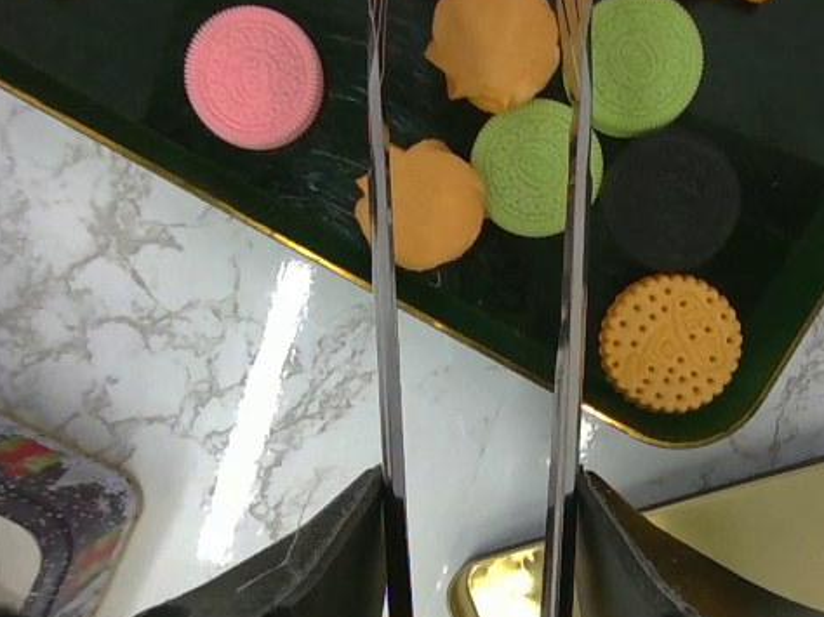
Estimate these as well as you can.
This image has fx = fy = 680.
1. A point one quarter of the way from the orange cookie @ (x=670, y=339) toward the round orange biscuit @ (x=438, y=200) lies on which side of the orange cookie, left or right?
left
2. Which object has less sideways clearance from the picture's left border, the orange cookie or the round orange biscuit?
the round orange biscuit
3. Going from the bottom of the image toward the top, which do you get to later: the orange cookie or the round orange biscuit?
the round orange biscuit
